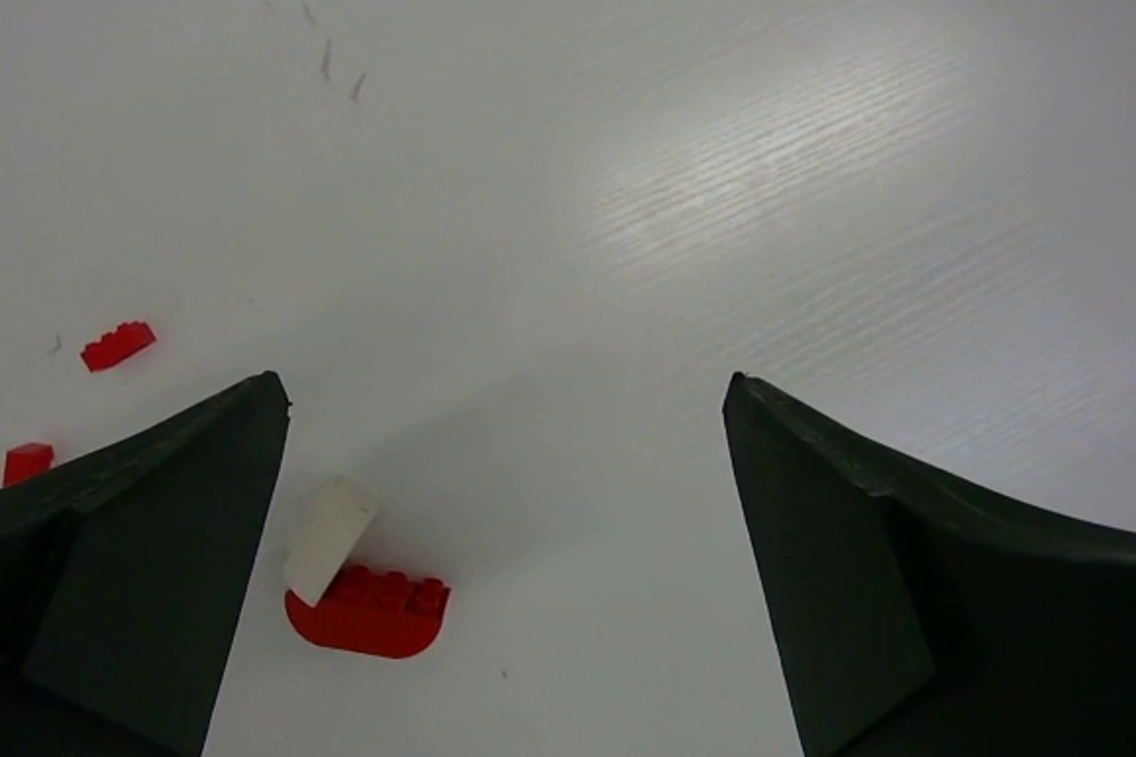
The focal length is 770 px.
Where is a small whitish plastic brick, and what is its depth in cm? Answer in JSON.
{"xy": [344, 506], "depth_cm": 30.8}
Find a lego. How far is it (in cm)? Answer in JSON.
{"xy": [375, 614], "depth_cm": 30.0}
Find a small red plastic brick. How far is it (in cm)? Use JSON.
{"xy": [126, 340], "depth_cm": 31.4}
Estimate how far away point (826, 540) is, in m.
0.099
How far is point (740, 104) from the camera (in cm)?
32.3
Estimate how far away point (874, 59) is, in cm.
32.2
